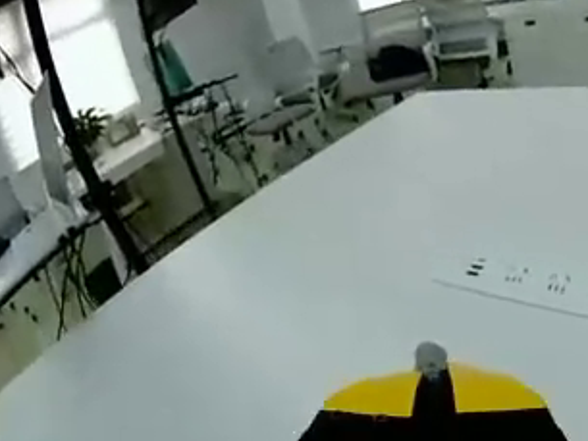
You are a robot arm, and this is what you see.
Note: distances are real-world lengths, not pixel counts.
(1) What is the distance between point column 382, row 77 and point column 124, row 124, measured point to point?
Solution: 1.927 meters
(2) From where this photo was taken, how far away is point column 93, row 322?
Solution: 0.590 meters
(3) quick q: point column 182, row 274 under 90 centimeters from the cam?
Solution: Yes
